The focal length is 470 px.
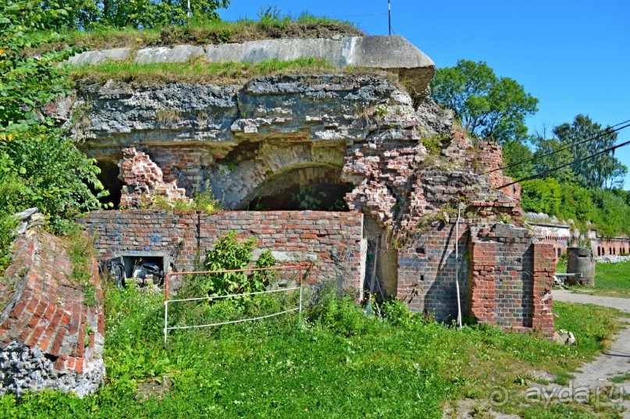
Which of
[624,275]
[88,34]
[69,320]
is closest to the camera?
[69,320]

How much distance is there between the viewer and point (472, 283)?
770 centimetres

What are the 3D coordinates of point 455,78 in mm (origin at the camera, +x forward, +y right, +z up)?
(32438, 9762, 9111)

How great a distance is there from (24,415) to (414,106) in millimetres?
9168

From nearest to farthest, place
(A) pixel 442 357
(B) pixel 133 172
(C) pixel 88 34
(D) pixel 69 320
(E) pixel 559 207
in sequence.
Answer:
1. (D) pixel 69 320
2. (A) pixel 442 357
3. (B) pixel 133 172
4. (C) pixel 88 34
5. (E) pixel 559 207

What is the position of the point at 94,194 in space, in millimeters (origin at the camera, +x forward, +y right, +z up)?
(11211, -5286, 356)

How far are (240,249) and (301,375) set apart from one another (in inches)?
113

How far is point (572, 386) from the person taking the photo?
18.5 feet

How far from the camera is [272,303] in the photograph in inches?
284

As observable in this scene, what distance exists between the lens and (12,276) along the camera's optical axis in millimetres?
4855

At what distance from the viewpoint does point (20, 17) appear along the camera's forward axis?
6.88 meters

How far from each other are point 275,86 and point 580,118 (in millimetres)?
53451

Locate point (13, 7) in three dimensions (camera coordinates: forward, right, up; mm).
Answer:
(6047, -3902, 2618)

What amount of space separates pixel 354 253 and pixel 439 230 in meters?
1.56

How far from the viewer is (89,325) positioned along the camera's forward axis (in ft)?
16.8

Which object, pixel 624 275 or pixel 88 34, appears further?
pixel 624 275

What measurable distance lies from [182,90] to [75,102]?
2384mm

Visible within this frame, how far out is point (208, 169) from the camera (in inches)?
394

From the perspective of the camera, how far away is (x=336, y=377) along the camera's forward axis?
533 cm

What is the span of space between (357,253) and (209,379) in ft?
11.2

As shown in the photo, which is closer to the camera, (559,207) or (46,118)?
(46,118)

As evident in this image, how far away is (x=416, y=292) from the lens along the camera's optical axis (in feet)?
26.2
